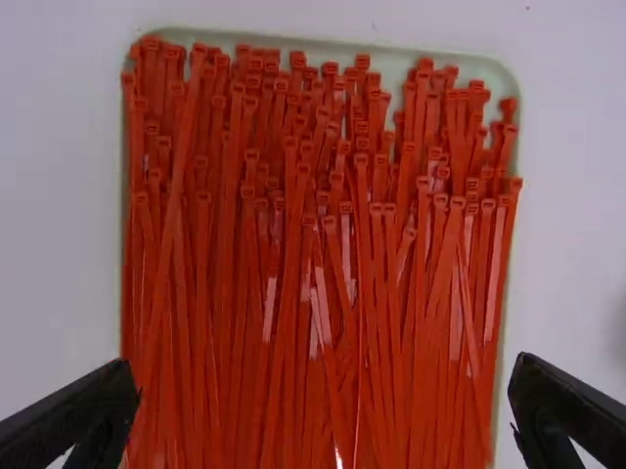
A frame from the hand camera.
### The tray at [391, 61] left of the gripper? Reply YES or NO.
NO

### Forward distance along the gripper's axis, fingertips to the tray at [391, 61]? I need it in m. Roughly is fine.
0.21

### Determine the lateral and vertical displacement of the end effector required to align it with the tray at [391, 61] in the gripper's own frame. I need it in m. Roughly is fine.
0.05 to the right, 0.07 up

